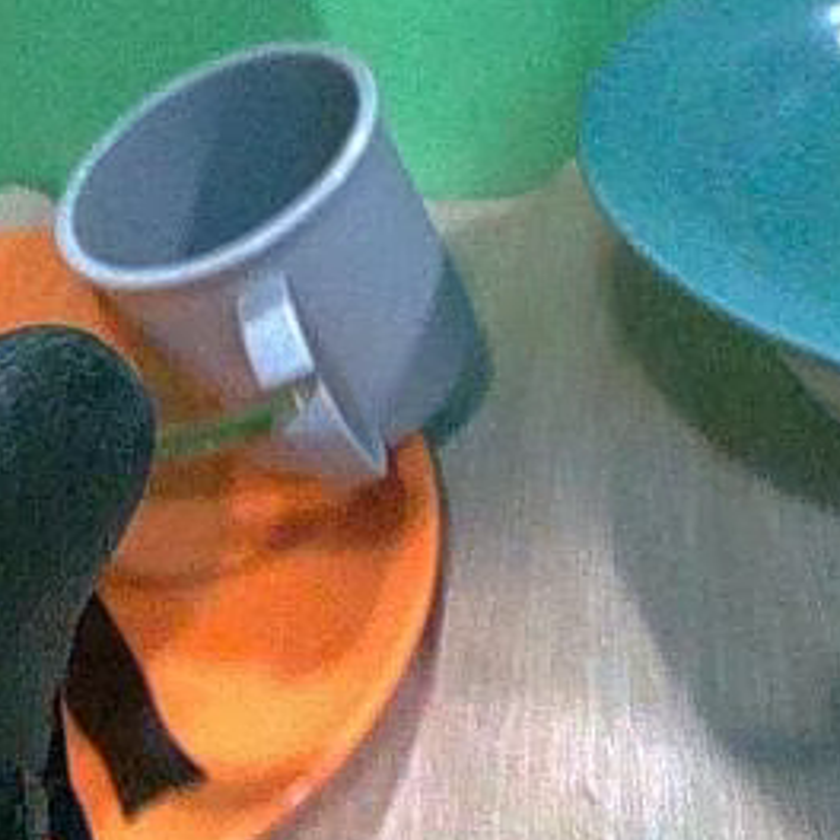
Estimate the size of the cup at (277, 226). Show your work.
Actual size: about 10.2 cm
Edge pixels: (151, 96), (450, 405)
Size in the image = sqrt((450 - 151)^2 + (405 - 96)^2) = 430 px
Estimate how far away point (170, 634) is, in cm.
28.0
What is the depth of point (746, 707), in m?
0.250
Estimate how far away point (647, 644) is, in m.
0.266
